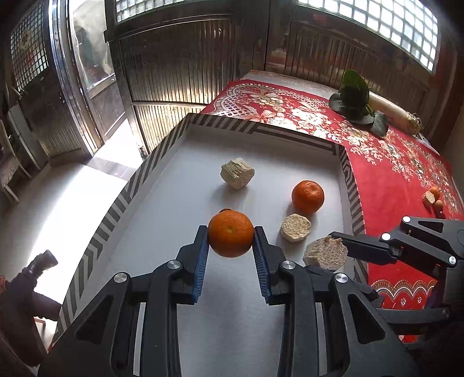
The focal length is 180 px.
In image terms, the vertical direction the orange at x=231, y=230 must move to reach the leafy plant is up.
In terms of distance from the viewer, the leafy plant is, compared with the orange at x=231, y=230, farther.
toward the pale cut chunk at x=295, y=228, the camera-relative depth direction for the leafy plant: closer
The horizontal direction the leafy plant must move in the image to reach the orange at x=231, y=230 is left.
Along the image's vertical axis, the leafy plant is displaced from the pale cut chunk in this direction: up.
